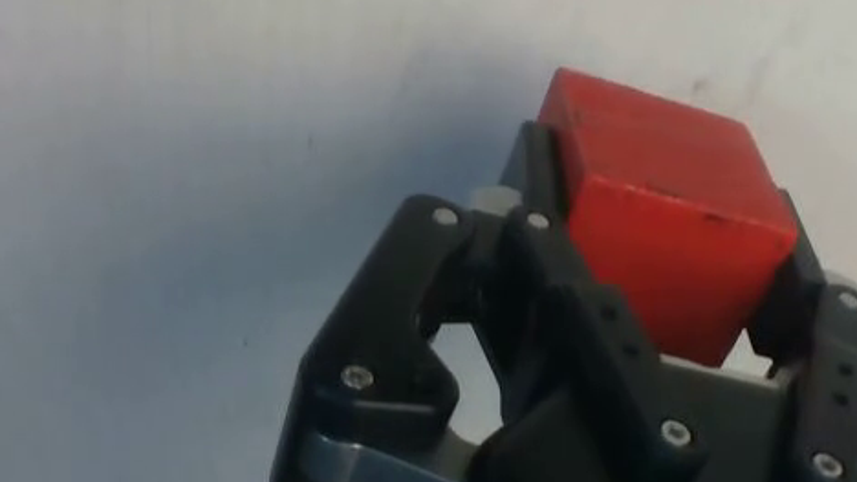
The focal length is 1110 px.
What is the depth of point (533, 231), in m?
0.18
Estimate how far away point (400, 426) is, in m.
0.15
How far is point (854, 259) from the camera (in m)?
0.37
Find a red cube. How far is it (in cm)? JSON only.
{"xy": [665, 231], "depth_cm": 20.2}
